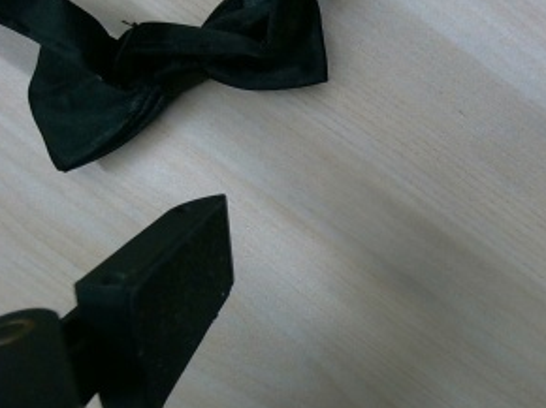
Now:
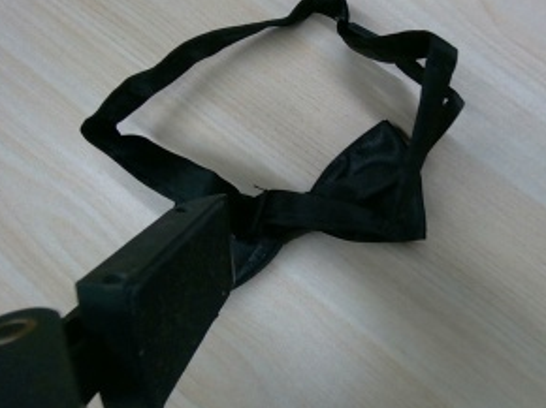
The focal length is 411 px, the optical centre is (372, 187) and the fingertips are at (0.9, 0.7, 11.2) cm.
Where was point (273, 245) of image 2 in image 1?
[156, 94]
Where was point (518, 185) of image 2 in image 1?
[434, 25]
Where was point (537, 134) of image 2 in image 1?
out of view
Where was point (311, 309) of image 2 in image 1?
[210, 170]
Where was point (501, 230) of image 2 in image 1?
[416, 76]
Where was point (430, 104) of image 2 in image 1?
out of view
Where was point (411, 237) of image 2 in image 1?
[311, 82]
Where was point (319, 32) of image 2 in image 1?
out of view
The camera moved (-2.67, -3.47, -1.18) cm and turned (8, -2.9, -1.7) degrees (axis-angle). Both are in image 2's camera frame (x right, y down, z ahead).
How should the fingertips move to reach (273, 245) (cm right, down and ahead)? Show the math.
In image 1: (156, 94)
Lens distortion: small
Without the rotation = (156, 94) rotated by (-8, 2.9, 1.7) degrees = (188, 149)
Parallax in y = 149 − 245 = -96 px
Pixels from centre = 149 − 187 = -38 px
Depth = (focal length × move down − pixels from centre × move ahead) / parallax = (411 × (-3.47) − (-38) × (-1.18)) / (-96) = (-1426.17 − 44.84) / (-96) = -1471.01 / (-96) = 15.3 cm
Right of the camera = (x − centre x) × depth / focal length = (273 − 372) × 15.3 / 411 = -3.7 cm
Down from the camera = (y − centre y) × depth / focal length = (245 − 187) × 15.3 / 411 = 2.2 cm
From the fingertips = (right, down, depth) − fingertips = (-3.7, 2.2, 15.3) − (0.9, 0.7, 11.2) = (-4.6, 1.5, 4.1) cm
If I closed now, would that point be between the fingertips? no
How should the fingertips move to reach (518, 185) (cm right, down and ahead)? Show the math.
In image 1: (434, 25)
Lens distortion: small
Without the rotation = (434, 25) rotated by (-8, 2.9, 1.7) degrees = (456, 89)
Parallax in y = 89 − 185 = -96 px
Pixels from centre = 89 − 187 = -98 px
Depth = (focal length × move down − pixels from centre × move ahead) / parallax = (411 × (-3.47) − (-98) × (-1.18)) / (-96) = (-1426.17 − 115.64) / (-96) = -1541.81 / (-96) = 16.1 cm
Right of the camera = (x − centre x) × depth / focal length = (518 − 372) × 16.1 / 411 = 5.7 cm
Down from the camera = (y − centre y) × depth / focal length = (185 − 187) × 16.1 / 411 = -0.1 cm
From the fingertips = (right, down, depth) − fingertips = (5.7, -0.1, 16.1) − (0.9, 0.7, 11.2) = (4.8, -0.8, 4.9) cm
If I closed now, would that point be between the fingertips? no
